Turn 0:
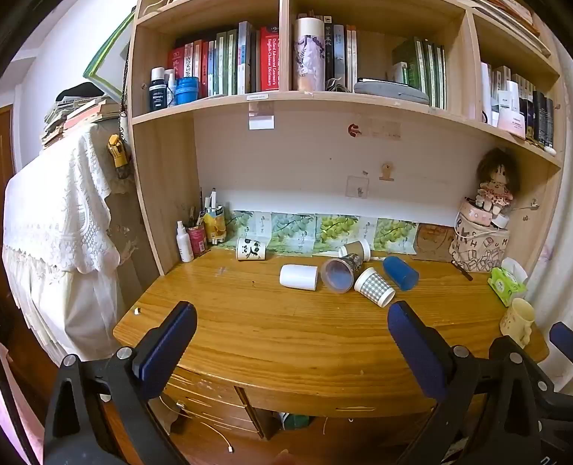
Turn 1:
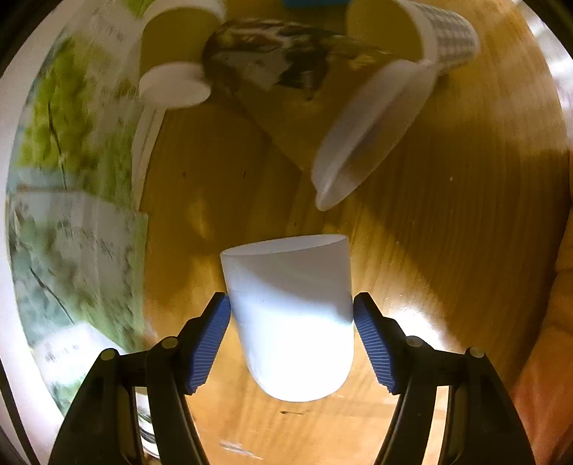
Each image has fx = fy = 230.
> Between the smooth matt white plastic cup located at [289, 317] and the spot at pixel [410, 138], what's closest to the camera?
The smooth matt white plastic cup located at [289, 317].
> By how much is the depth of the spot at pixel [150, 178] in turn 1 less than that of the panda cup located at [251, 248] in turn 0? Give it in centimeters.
51 centimetres.
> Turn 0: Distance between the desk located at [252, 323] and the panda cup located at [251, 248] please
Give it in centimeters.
Approx. 25 centimetres.
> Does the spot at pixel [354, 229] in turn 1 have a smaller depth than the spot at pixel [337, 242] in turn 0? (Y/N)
Y.
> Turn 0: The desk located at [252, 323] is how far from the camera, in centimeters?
Approx. 47 centimetres.
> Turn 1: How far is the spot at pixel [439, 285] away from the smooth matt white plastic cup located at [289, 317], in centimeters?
Approx. 12 centimetres.
